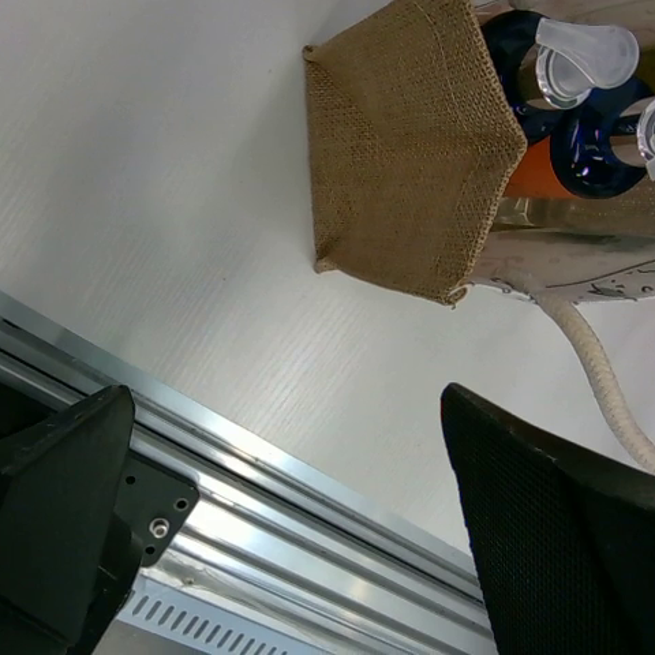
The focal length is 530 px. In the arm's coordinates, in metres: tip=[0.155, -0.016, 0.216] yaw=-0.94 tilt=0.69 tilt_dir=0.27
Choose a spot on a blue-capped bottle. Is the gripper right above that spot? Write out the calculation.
Blue-capped bottle: pixel (549, 62)
Going straight down, the gripper lands at: (196, 288)
Error right in the image: about 0.112 m
Error up in the image: about 0.103 m
Image right, in the arm's axes = (cos(yaw), sin(yaw)) = (cos(-0.94), sin(-0.94)) = (0.590, -0.808)
Image up, in the arm's axes = (-sin(yaw), cos(yaw)) = (0.808, 0.590)
Move = error right * image right + error up * image up = 0.112 * (0.590, -0.808) + 0.103 * (0.808, 0.590) = (0.149, -0.030) m
New position = tip + move = (0.155, -0.016) + (0.149, -0.030) = (0.304, -0.046) m
Distance to move = sqrt(0.149^2 + (-0.030)^2) = 0.152 m
Lined up (within 0.02 m)? 0.152 >= 0.02, so no
